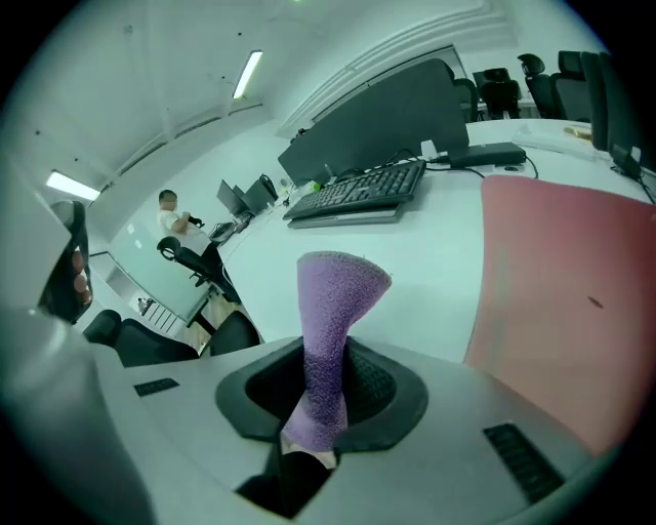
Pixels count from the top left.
### Tell me which of the point at 445,311 and the point at 328,328 is more distant from the lens.
point at 445,311

### Tell me which of the point at 200,209 and the cloth at pixel 330,318 is more distant from the lens.
point at 200,209

### Tell me which of the point at 302,304 and the point at 369,242 is more distant from the lens.
point at 369,242

### Tell me which of the point at 218,205 and the point at 433,196 is more distant from the lens.
point at 218,205

### Can you measure the cloth at pixel 330,318 to the point at 369,242, in centimeters? Number only.
18.3

